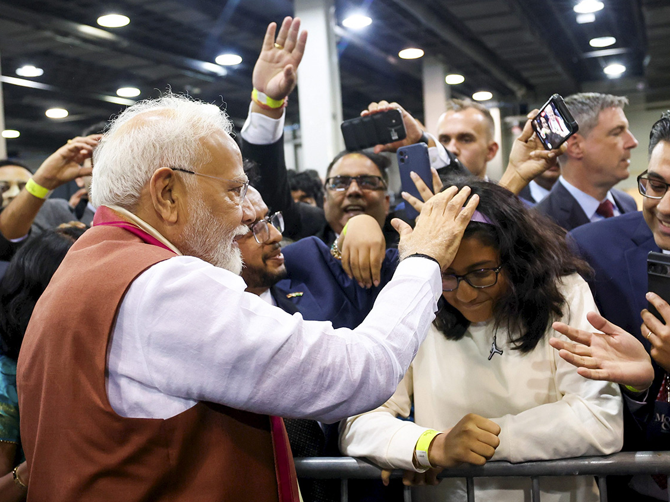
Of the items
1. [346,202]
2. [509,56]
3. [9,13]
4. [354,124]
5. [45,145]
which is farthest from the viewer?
[45,145]

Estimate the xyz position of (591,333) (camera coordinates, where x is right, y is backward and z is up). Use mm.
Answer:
(548, -1432, -177)

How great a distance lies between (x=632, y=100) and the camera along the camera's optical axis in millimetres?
9538

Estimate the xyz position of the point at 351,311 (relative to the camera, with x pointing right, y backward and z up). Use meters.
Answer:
(0.05, -1.97, -0.18)

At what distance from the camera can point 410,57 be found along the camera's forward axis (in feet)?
27.9

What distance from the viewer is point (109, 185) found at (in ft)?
4.10

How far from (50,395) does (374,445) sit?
724 mm

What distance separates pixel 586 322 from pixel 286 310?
83 centimetres

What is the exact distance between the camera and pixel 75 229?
2.00 metres

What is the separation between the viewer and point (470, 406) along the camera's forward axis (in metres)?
1.64

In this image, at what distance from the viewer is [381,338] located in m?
1.18

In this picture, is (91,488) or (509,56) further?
(509,56)

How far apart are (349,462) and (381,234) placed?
623 mm

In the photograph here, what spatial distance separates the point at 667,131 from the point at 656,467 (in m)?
0.86

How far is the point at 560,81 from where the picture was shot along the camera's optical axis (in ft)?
32.8

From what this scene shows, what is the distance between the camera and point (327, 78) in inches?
245

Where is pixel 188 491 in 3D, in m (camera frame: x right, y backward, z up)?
(-0.24, -1.09, -0.39)

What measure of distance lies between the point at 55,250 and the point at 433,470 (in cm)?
117

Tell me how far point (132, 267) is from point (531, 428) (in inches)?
36.4

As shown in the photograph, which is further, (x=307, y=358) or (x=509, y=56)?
(x=509, y=56)

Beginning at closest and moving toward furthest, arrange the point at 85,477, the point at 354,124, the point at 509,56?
the point at 85,477, the point at 354,124, the point at 509,56

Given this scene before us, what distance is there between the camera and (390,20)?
6.98 meters

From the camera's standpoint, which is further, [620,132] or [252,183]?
[620,132]
